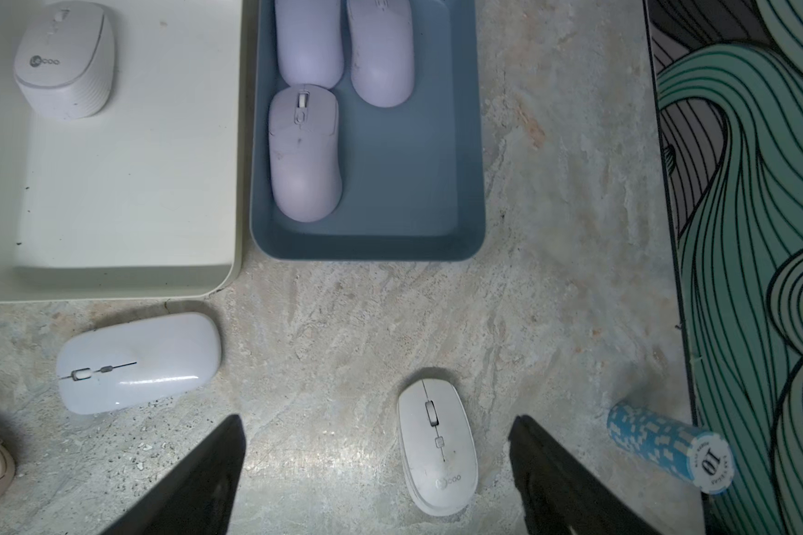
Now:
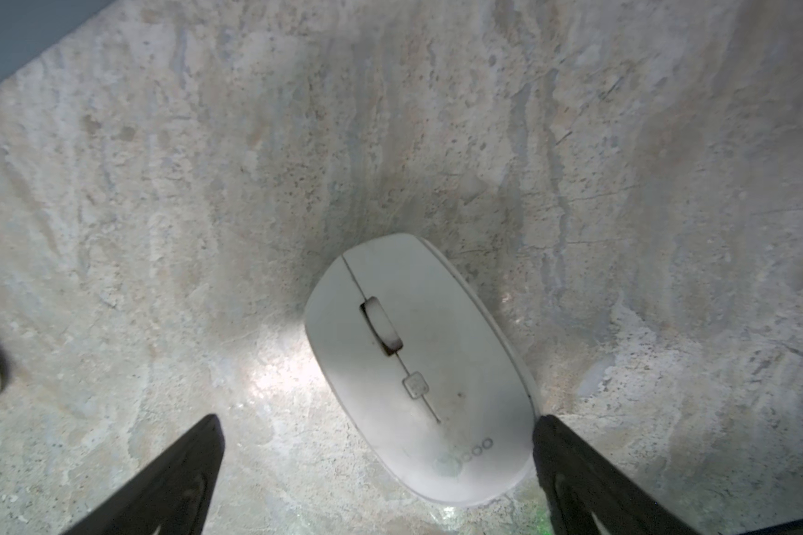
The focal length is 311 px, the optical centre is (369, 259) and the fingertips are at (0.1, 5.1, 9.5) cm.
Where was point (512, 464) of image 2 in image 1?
[466, 490]
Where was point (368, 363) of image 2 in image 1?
[422, 426]
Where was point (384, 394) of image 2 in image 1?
[425, 441]
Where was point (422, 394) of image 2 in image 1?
[441, 446]
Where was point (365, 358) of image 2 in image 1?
[421, 423]
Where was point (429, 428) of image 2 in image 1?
[440, 462]
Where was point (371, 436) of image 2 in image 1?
[411, 460]
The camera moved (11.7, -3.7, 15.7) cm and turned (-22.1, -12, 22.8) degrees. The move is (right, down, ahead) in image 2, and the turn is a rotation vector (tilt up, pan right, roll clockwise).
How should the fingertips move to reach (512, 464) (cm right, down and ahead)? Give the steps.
Match in image 1: (466, 490)
Lens distortion: small, but non-square pixels can throw off triangulation
Depth ≈ 8.8 cm
Right of the camera ≈ 4.0 cm
Down from the camera ≈ 5.4 cm
From the fingertips = (right, down, depth) − fingertips = (4.0, 5.4, 8.8) − (0.1, 5.1, 9.5) = (3.9, 0.3, -0.7) cm
Would the fingertips close on that exact spot? maybe
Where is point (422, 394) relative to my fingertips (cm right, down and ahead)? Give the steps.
Match in image 1: (441, 446)
Lens distortion: small, but non-square pixels can throw off triangulation
Depth ≈ 9.2 cm
Right of the camera ≈ 1.6 cm
Down from the camera ≈ 3.7 cm
From the fingertips = (right, down, depth) − fingertips = (1.6, 3.7, 9.2) − (0.1, 5.1, 9.5) = (1.5, -1.4, -0.3) cm
Would the fingertips close on that exact spot? maybe
